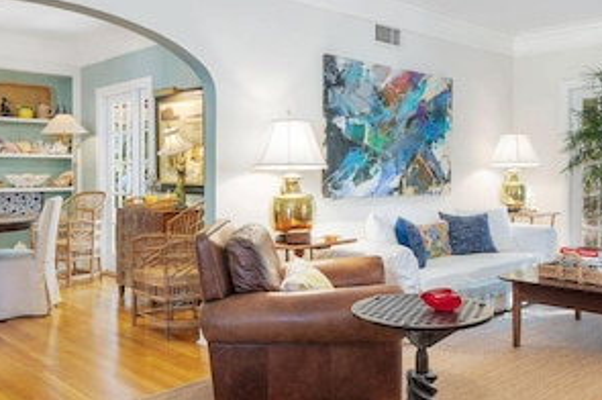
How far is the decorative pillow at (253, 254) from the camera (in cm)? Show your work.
Edge pixels: (253, 223), (253, 293)
Physical size: about 33.6 cm
Size in the image = 293 - 223 = 70 px
Focal length: about 610 px
Distance = focal length * physical size / size in the image = 610 * 33.6 / 70 = 292.8 cm
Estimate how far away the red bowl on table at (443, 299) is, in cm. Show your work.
Edge pixels: (421, 299), (462, 299)
Physical size: about 16.2 cm
Size in the image = 462 - 421 = 41 px
Distance = focal length * physical size / size in the image = 610 * 16.2 / 41 = 241.0 cm
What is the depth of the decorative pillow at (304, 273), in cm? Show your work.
Edge pixels: (279, 288), (334, 288)
Physical size: about 28.4 cm
Size in the image = 334 - 279 = 55 px
Distance = focal length * physical size / size in the image = 610 * 28.4 / 55 = 315.0 cm
